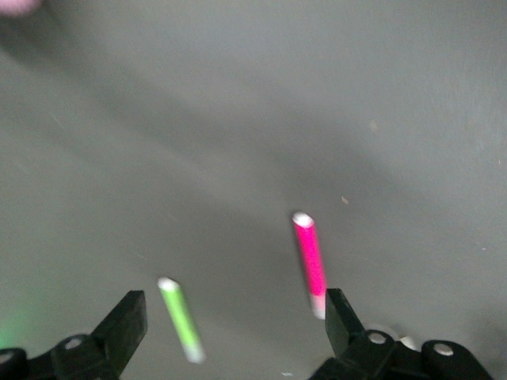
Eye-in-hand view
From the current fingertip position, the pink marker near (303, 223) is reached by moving 56mm right, 22mm up and 134mm forward.
